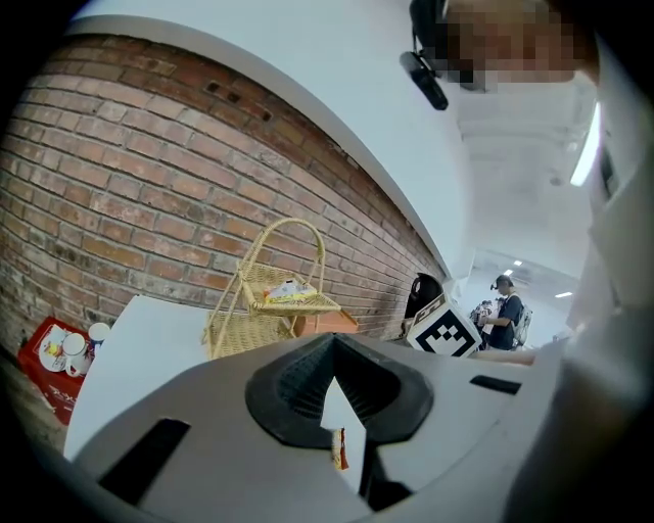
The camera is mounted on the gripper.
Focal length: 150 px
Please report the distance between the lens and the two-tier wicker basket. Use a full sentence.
The two-tier wicker basket sits 370 mm from the camera.

